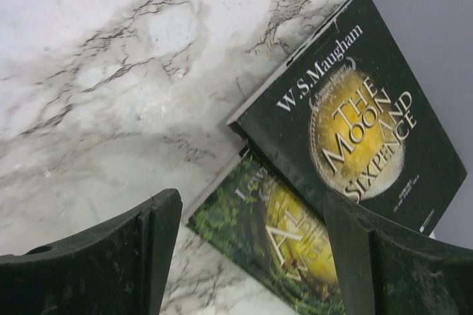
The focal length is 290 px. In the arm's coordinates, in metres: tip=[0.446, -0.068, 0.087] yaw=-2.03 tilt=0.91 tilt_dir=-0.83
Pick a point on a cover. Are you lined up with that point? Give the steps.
Cover: at (252, 219)
Where the gripper would land if it went straight down: (220, 182)
Error right in the picture: about 0.024 m
Error up in the picture: about -0.029 m
Picture right, in the arm's axes = (cos(yaw), sin(yaw)) = (cos(-2.03), sin(-2.03)) = (-0.443, -0.896)
Picture up, in the arm's axes = (-sin(yaw), cos(yaw)) = (0.896, -0.443)
Move = error right * picture right + error up * picture up = 0.024 * (-0.443, -0.896) + (-0.029) * (0.896, -0.443) = (-0.037, -0.009) m
Goal = tip + move = (0.446, -0.068) + (-0.037, -0.009) = (0.409, -0.077) m
Distance to move = sqrt((-0.037)^2 + (-0.009)^2) = 0.038 m
Lined up (within 0.02 m)? 0.038 >= 0.02, so no
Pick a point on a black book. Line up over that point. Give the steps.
Black book: at (337, 123)
Where the gripper would land if it went straight down: (220, 182)
Error right in the picture: about 0.087 m
Error up in the picture: about 0.043 m
Picture right, in the arm's axes = (cos(yaw), sin(yaw)) = (cos(-2.03), sin(-2.03)) = (-0.443, -0.896)
Picture up, in the arm's axes = (-sin(yaw), cos(yaw)) = (0.896, -0.443)
Move = error right * picture right + error up * picture up = 0.087 * (-0.443, -0.896) + 0.043 * (0.896, -0.443) = (0.000, -0.097) m
Goal = tip + move = (0.446, -0.068) + (0.000, -0.097) = (0.446, -0.165) m
Distance to move = sqrt(0.000^2 + (-0.097)^2) = 0.097 m
Already lined up (within 0.02 m)? 0.097 >= 0.02, so no
